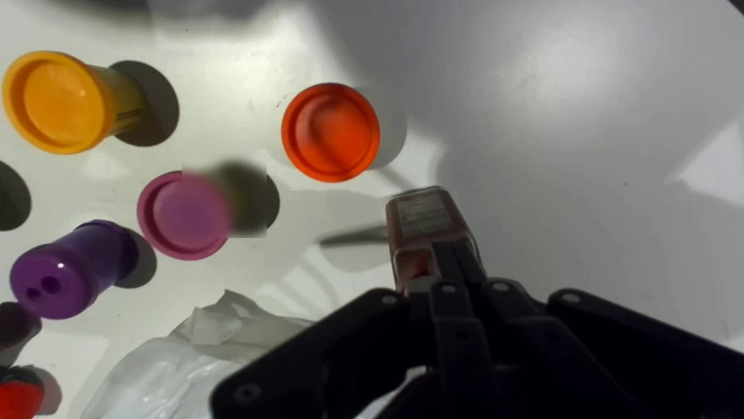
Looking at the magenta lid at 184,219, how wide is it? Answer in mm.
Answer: It measures about 50 millimeters.
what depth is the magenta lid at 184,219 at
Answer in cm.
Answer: The camera is 23.7 centimeters from the magenta lid at 184,219.
